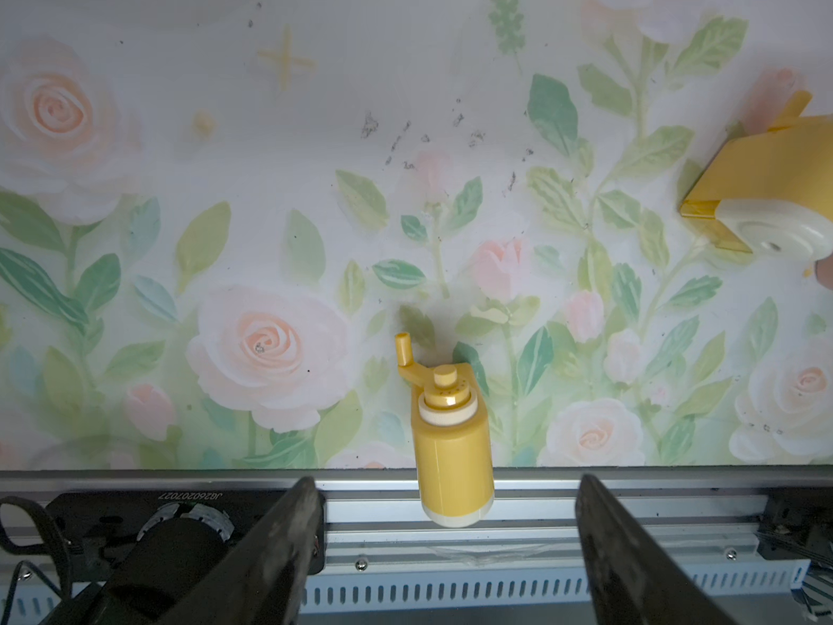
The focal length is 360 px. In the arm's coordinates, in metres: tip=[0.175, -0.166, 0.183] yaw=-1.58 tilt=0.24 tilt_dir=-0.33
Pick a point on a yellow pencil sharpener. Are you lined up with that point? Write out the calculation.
Yellow pencil sharpener: pixel (788, 184)
Where the gripper would land: (434, 310)
Error right in the image ≈ 0.198 m
Error up in the image ≈ 0.081 m
Image right, in the arm's axes = (cos(yaw), sin(yaw)) = (cos(-1.58), sin(-1.58)) = (-0.009, -1.000)
Image up, in the arm's axes = (-sin(yaw), cos(yaw)) = (1.000, -0.009)
Move = error right * image right + error up * image up = 0.198 * (-0.009, -1.000) + 0.081 * (1.000, -0.009) = (0.079, -0.199) m
New position = tip + move = (0.175, -0.166) + (0.079, -0.199) = (0.254, -0.365) m
Distance to move = sqrt(0.079^2 + (-0.199)^2) = 0.214 m
Lined up (within 0.02 m)? 0.214 >= 0.02, so no
